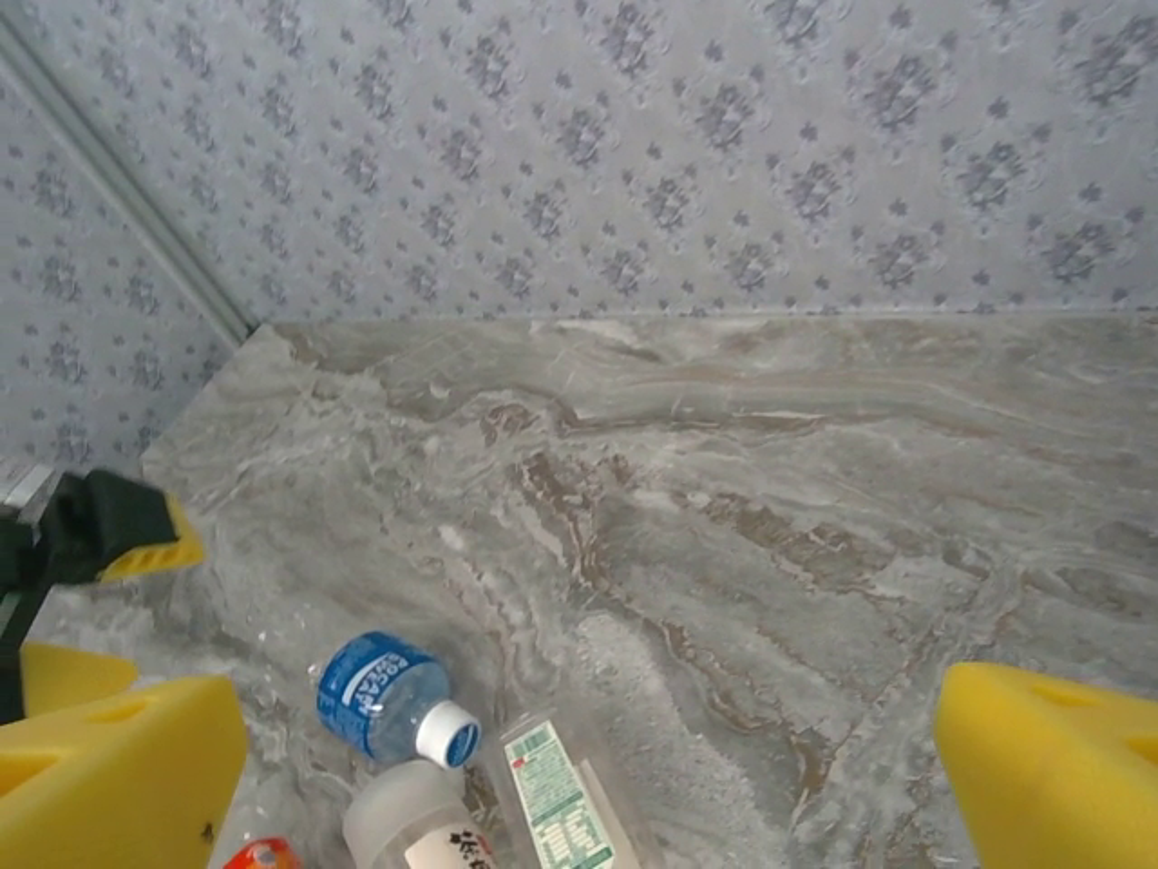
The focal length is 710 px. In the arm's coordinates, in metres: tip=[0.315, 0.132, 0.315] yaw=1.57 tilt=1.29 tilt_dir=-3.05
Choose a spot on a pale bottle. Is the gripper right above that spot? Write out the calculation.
Pale bottle: at (426, 819)
Going straight down, the gripper lands: below the picture
Gap right in the picture ≈ -0.156 m
Gap up in the picture ≈ 0.081 m
Picture right, in the arm's axes = (cos(yaw), sin(yaw)) = (cos(1.57), sin(1.57)) = (0.001, 1.000)
Picture up, in the arm's axes = (-sin(yaw), cos(yaw)) = (-1.000, 0.001)
Move = gap right × picture right + gap up × picture up = -0.156 × (0.001, 1.000) + 0.081 × (-1.000, 0.001) = (-0.081, -0.156) m
Target = tip + move = (0.315, 0.132) + (-0.081, -0.156) = (0.234, -0.024) m
Distance to move = √((-0.081)² + (-0.156)²) = 0.176 m
Lined up (within 0.02 m)? 0.176 ≥ 0.02, so no
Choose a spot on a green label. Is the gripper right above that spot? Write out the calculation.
Green label: at (561, 797)
Going straight down, the gripper lands: below the picture
Gap right in the picture ≈ -0.085 m
Gap up in the picture ≈ 0.081 m
Picture right, in the arm's axes = (cos(yaw), sin(yaw)) = (cos(1.57), sin(1.57)) = (0.001, 1.000)
Picture up, in the arm's axes = (-sin(yaw), cos(yaw)) = (-1.000, 0.001)
Move = gap right × picture right + gap up × picture up = -0.085 × (0.001, 1.000) + 0.081 × (-1.000, 0.001) = (-0.081, -0.085) m
Target = tip + move = (0.315, 0.132) + (-0.081, -0.085) = (0.234, 0.047) m
Distance to move = √((-0.081)² + (-0.085)²) = 0.117 m
Lined up (within 0.02 m)? 0.117 ≥ 0.02, so no
